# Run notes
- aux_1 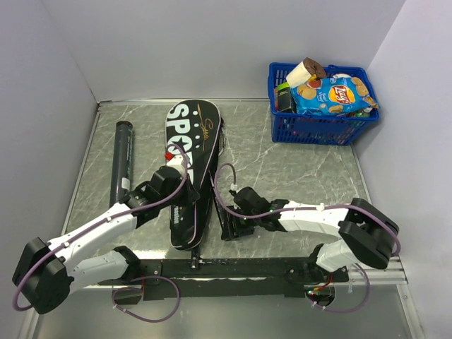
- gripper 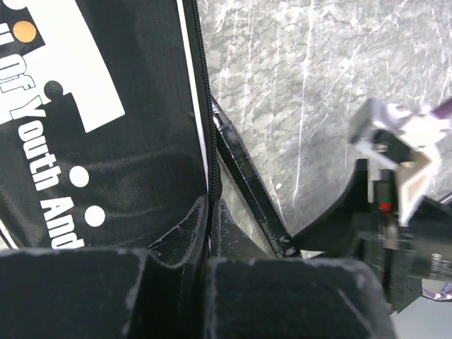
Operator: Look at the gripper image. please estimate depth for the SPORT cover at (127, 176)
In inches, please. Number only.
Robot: 8.2
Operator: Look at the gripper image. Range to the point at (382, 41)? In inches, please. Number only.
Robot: 14.4
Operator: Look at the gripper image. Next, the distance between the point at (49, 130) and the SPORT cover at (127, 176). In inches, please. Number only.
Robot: 2.4
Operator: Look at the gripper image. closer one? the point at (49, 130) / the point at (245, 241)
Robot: point at (245, 241)
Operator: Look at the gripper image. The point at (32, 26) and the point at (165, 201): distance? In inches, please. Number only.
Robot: 5.9
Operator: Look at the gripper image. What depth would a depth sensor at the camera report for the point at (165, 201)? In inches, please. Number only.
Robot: 8.7
